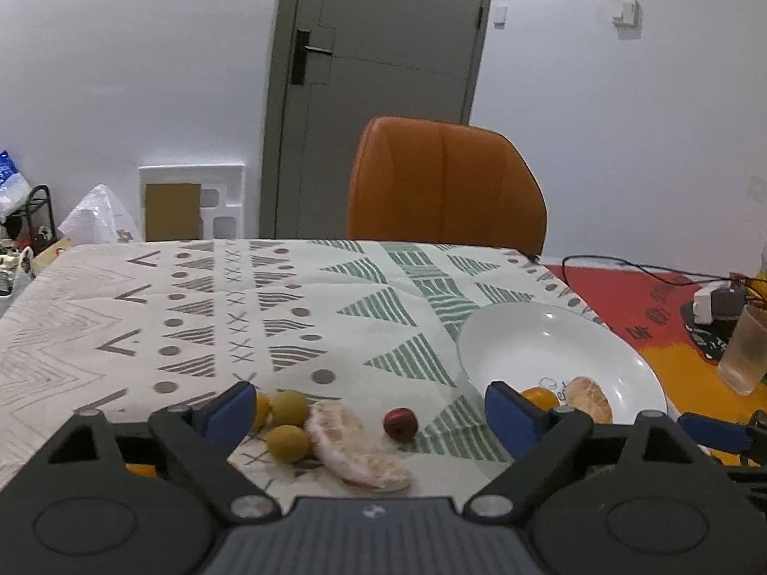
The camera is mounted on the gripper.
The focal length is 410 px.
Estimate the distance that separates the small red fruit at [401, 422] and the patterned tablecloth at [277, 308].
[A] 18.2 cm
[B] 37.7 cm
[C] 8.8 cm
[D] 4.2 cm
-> A
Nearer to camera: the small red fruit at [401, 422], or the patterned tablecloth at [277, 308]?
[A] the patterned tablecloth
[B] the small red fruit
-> B
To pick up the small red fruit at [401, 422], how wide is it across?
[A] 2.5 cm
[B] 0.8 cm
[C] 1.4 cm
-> A
